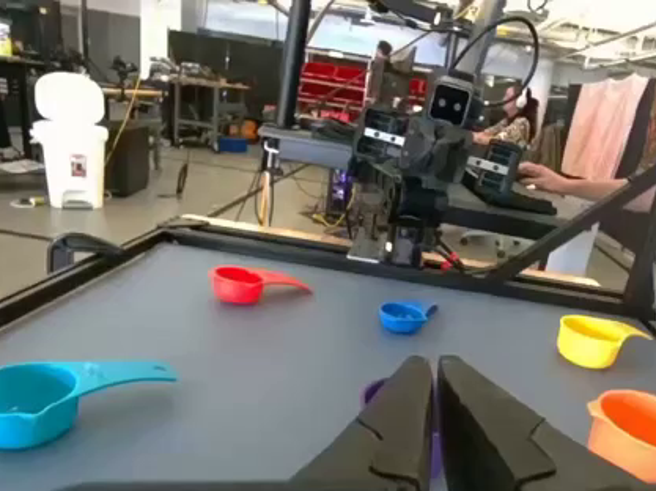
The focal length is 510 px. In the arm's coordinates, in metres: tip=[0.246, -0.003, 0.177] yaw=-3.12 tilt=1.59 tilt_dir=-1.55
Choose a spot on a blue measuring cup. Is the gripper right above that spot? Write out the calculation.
Blue measuring cup: pixel (18, 402)
Going straight down, the gripper lands: below the image
Gap right in the image ≈ -0.235 m
Gap up in the image ≈ 0.198 m
Image right, in the arm's axes = (cos(yaw), sin(yaw)) = (cos(-3.12), sin(-3.12)) = (-1.000, -0.022)
Image up, in the arm's axes = (-sin(yaw), cos(yaw)) = (0.022, -1.000)
Move = gap right × image right + gap up × image up = -0.235 × (-1.000, -0.022) + 0.198 × (0.022, -1.000) = (0.239, -0.193) m
New position = tip + move = (0.246, -0.003) + (0.239, -0.193) = (0.485, -0.196) m
Length of the move = √(0.239² + (-0.193)²) = 0.307 m
Lined up (within 0.02 m)? 0.307 ≥ 0.02, so no
